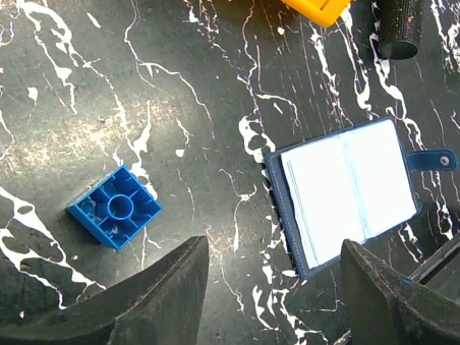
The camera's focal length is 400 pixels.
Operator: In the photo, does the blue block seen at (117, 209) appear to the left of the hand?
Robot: yes
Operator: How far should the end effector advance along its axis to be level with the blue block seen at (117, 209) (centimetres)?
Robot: That'd be 5.1 cm.
